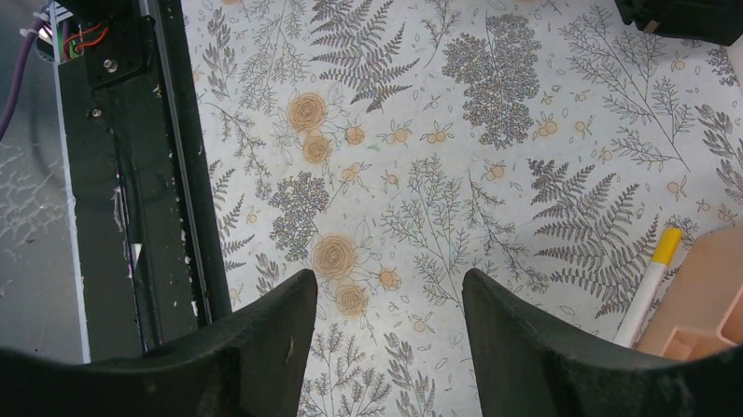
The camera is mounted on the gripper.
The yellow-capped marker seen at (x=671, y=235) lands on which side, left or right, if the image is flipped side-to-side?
left
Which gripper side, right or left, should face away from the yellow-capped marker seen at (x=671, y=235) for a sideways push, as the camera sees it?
left
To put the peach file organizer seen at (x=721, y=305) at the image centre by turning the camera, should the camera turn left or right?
right
